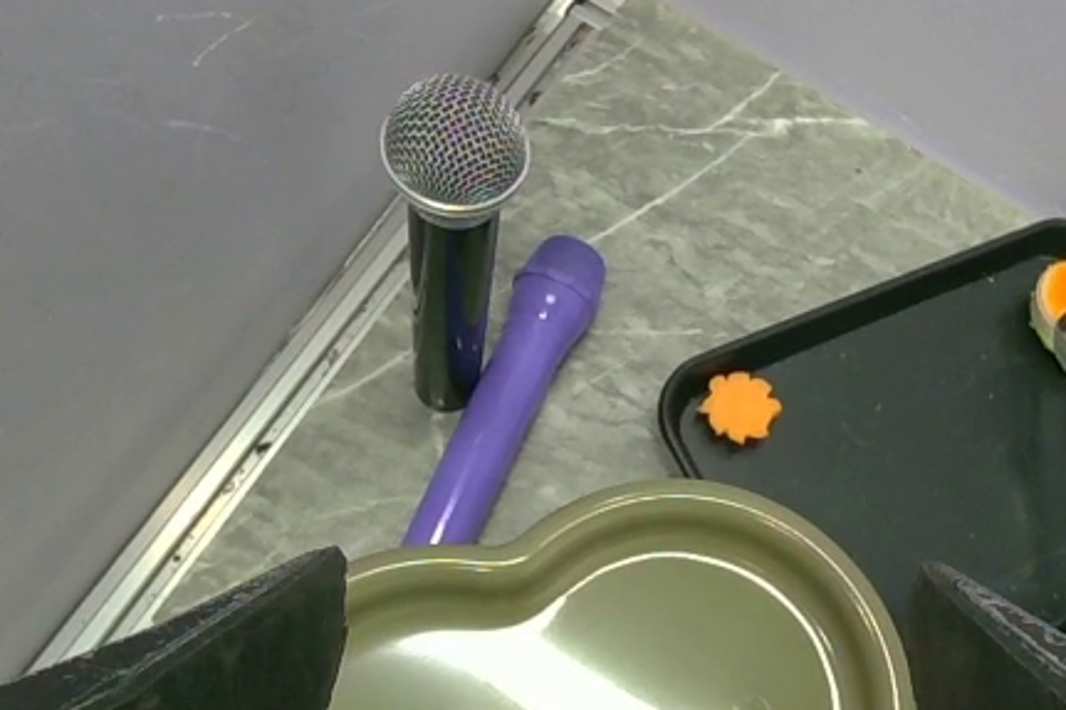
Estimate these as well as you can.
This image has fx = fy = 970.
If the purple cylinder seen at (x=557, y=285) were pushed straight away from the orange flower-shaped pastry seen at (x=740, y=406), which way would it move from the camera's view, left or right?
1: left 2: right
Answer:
1
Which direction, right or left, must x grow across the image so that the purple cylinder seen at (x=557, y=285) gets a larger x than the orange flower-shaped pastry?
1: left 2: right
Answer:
1
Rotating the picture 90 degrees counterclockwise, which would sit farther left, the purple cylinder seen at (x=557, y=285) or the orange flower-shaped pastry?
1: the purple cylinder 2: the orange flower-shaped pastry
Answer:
1
